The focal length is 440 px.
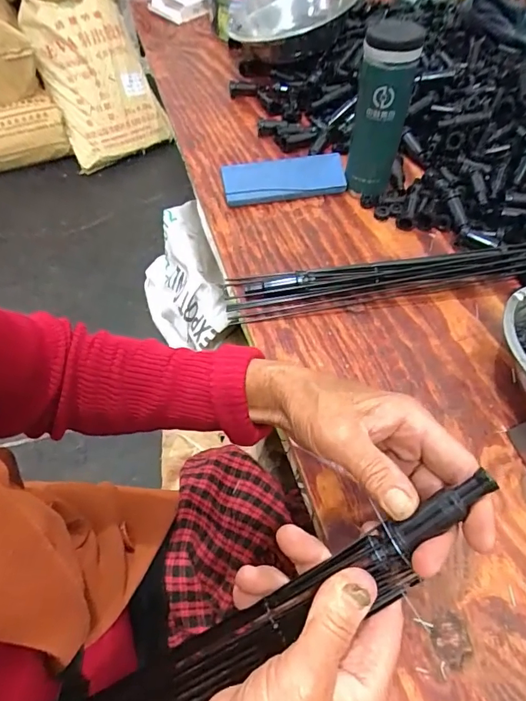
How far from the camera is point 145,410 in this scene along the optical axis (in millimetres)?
342

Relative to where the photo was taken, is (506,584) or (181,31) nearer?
(506,584)

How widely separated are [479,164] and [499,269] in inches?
6.97

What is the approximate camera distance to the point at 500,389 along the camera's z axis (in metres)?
0.420

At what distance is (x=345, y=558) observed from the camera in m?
0.245

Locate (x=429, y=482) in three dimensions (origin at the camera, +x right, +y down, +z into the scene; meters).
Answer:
(0.100, 0.079, 0.266)

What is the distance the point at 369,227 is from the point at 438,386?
0.231 m

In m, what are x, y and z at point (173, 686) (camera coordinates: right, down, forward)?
(-0.051, 0.191, 0.252)

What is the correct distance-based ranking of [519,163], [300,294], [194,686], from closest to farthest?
[194,686]
[300,294]
[519,163]

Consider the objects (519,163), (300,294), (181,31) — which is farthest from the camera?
(181,31)

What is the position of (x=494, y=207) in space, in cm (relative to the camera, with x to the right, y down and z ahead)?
(28.1, -17.3, 53.7)

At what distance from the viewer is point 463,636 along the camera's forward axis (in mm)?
308

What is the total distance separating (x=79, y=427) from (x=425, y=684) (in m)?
0.313

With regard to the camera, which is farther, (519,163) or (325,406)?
(519,163)

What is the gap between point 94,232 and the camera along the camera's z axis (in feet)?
6.135

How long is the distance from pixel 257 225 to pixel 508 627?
18.84 inches

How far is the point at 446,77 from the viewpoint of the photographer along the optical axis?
0.633 metres

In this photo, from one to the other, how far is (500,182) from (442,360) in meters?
0.274

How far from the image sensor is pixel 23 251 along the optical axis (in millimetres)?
1881

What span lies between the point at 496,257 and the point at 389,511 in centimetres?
35.3

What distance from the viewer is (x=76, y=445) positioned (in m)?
1.228

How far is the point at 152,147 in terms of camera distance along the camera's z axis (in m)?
2.231

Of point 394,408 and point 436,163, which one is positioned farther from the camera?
point 436,163
